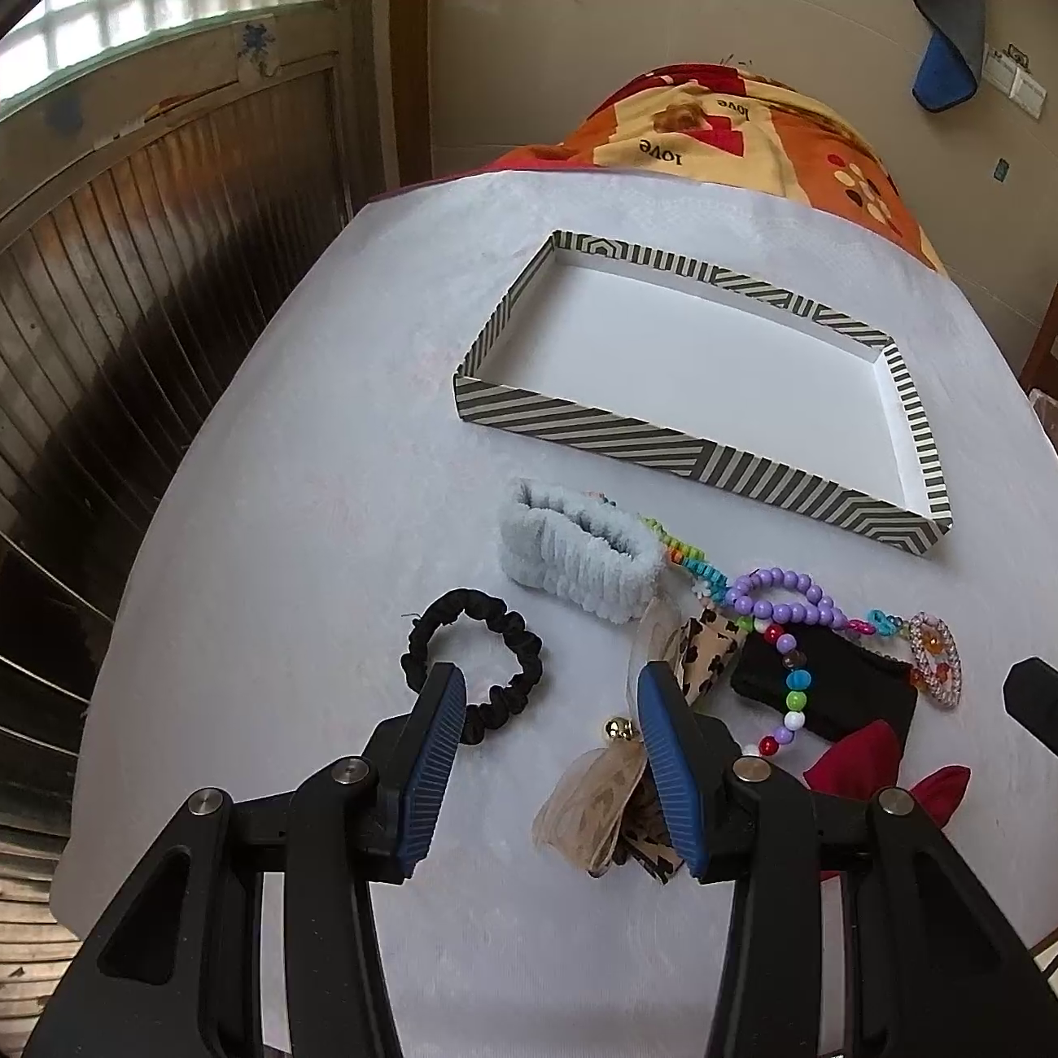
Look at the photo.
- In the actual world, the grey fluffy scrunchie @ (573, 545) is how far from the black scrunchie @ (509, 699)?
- approx. 2.8 in
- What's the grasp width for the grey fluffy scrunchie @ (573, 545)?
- approx. 1.9 in
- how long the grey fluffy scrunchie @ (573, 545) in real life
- approx. 2.9 in
